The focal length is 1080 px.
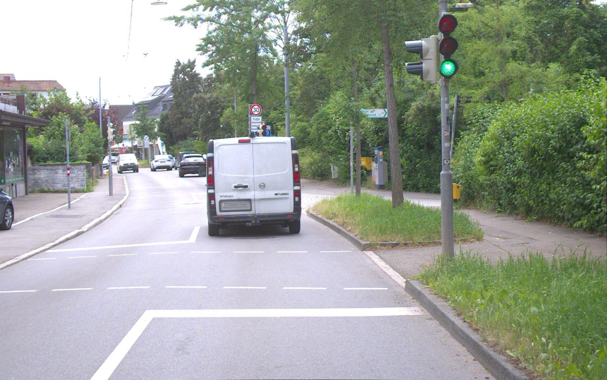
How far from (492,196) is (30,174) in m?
30.2

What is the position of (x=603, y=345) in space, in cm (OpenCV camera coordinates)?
(189, 99, 680)

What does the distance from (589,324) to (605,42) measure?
39643 millimetres

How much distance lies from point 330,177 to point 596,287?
49155 millimetres

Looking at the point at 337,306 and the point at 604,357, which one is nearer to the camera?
the point at 604,357

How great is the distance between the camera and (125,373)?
7778mm

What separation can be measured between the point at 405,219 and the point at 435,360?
395 inches

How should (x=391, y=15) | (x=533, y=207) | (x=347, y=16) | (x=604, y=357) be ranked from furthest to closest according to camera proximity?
(x=533, y=207)
(x=347, y=16)
(x=391, y=15)
(x=604, y=357)

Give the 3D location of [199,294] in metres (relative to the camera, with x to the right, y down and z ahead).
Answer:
(-1.16, 1.21, 12.23)

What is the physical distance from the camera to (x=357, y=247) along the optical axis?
58.6ft

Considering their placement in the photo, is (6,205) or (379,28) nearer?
(379,28)

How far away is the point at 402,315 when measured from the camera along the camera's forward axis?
34.3ft

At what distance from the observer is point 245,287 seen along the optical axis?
12.9 m

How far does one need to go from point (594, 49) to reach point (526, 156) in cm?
2223

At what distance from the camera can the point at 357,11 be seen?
21.2 m

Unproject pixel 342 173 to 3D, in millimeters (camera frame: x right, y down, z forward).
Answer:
(1981, -601, 52143)

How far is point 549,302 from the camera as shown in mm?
9079

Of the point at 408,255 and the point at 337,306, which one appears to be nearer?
the point at 337,306

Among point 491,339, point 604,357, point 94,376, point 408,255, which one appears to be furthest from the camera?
point 408,255

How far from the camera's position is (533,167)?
2265 cm

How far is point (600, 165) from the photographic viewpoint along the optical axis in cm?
1764

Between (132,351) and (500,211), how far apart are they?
19145 mm

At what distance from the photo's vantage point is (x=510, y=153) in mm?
24882
